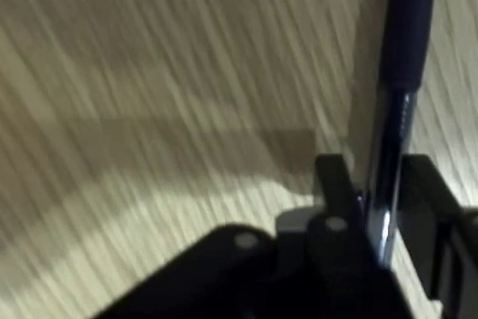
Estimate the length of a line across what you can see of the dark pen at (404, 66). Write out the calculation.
Real span ≈ 1.1 cm
Endpoints: (379, 63), (423, 69)
Apparent span = √((423 − 379)² + (69 − 63)²) = 44 px
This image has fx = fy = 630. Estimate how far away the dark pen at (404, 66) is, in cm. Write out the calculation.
Depth = focal length × real span / apparent span = 630 × 1.1 / 44 = 15.8 cm
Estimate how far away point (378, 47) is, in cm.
16.6
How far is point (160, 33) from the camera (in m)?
0.16
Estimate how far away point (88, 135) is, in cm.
17.2
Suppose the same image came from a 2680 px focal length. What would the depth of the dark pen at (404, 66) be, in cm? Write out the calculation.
Depth = focal length × real span / apparent span = 2680 × 1.1 / 44 = 67.0 cm
